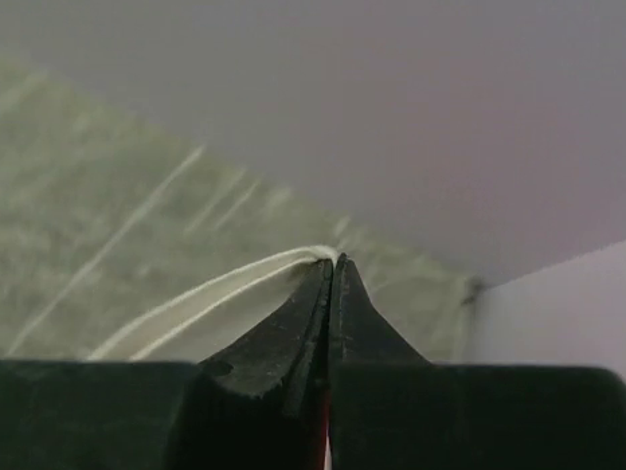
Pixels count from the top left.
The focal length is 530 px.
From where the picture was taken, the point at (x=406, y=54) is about 14 in away.
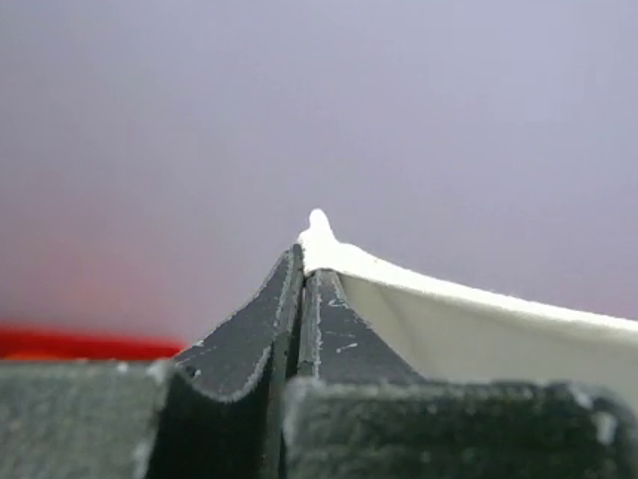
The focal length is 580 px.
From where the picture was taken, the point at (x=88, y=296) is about 32 in away.
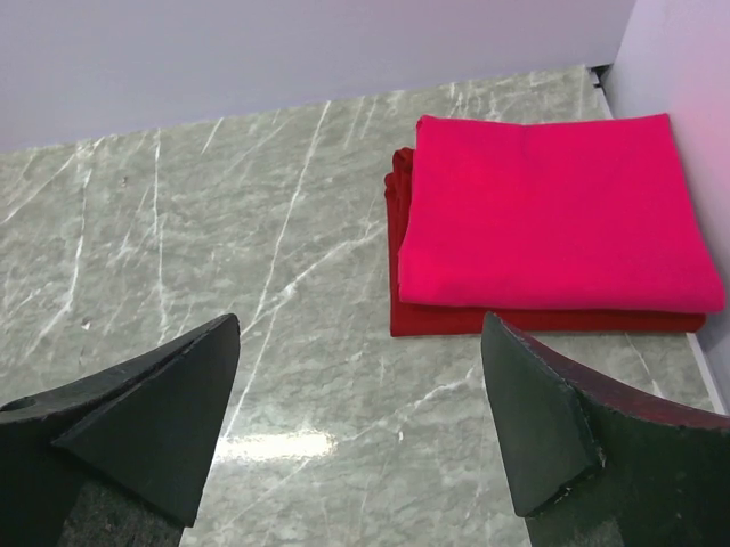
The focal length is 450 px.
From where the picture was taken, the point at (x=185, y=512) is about 4 in away.
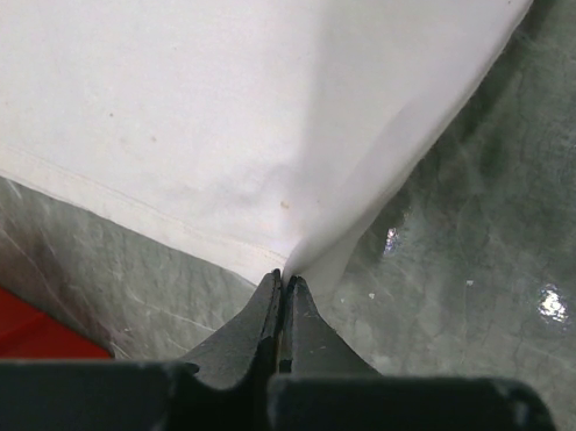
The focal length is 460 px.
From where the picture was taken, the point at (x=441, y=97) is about 6 in away.
